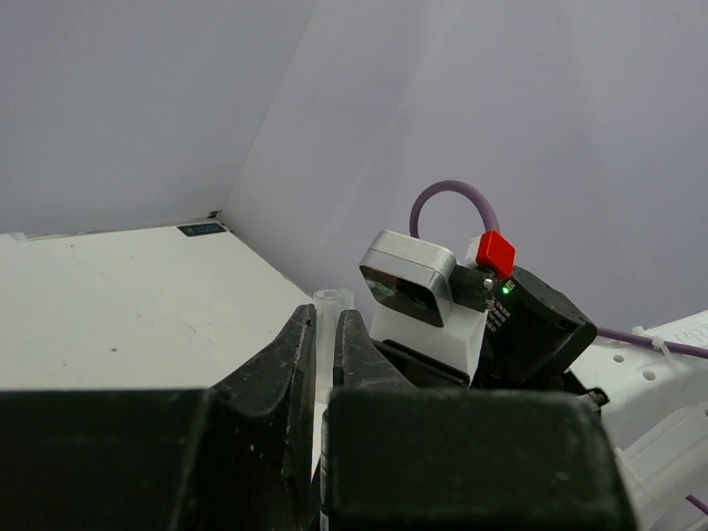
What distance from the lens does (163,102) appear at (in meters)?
0.66

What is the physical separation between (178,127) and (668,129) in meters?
0.74

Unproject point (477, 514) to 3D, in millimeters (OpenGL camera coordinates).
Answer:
(9, -17, -29)

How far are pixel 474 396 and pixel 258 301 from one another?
723 millimetres

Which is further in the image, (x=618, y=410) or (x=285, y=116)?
(x=285, y=116)

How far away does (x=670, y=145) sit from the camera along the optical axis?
0.60 meters

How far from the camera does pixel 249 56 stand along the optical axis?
745 millimetres

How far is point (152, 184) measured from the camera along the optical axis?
2.458 feet

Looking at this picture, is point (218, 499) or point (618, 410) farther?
point (618, 410)

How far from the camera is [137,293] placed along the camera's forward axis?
0.60 metres

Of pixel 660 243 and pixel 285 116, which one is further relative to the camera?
pixel 285 116

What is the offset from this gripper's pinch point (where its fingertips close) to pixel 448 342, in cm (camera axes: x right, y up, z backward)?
(5.6, -1.9, -6.6)

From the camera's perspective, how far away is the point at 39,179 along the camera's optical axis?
57.7cm

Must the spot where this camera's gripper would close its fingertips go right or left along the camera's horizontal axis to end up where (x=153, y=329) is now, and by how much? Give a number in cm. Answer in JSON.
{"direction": "left", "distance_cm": 24.6}

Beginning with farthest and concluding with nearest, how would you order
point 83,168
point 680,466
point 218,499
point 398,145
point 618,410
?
point 398,145 > point 83,168 > point 680,466 > point 618,410 > point 218,499

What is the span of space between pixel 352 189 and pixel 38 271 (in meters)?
0.52

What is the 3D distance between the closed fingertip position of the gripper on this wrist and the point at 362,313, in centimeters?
71.7

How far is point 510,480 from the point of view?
0.099 ft

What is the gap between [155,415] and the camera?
0.109ft

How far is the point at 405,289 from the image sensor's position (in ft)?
0.67

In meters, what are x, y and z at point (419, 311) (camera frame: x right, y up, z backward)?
(0.036, -0.021, -0.213)

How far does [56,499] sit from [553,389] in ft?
1.00

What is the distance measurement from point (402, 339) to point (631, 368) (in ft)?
0.65

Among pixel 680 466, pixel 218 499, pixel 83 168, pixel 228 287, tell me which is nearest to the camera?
pixel 218 499

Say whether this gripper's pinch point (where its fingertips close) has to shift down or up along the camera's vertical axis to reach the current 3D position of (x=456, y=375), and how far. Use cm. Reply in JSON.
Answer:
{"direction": "down", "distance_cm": 3.5}

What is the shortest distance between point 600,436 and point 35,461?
0.04m

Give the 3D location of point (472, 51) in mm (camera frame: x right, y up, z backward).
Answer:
(205, 351, -694)
